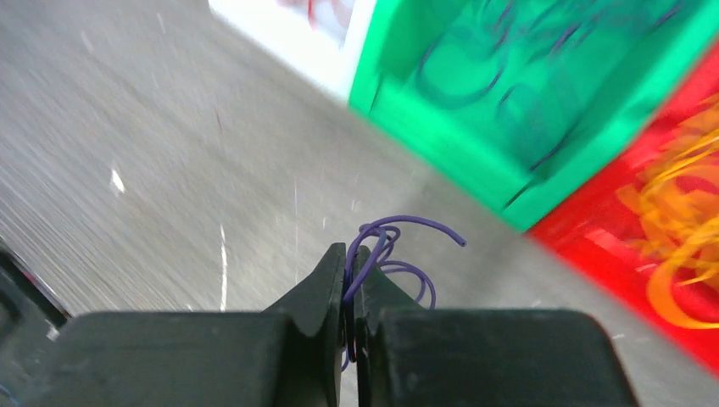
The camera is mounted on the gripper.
the surface at (448, 170) vs the surface at (290, 281) nearer = the surface at (448, 170)
range to the surface at (209, 113) = 0.27 metres
measured distance the surface at (33, 294) to the surface at (517, 149) = 0.37 metres
the surface at (33, 294) depth value = 0.28 metres
the surface at (209, 113) ↔ the surface at (130, 295) distance = 0.15 metres
closer one (the surface at (130, 295), the surface at (517, 149)) = the surface at (517, 149)
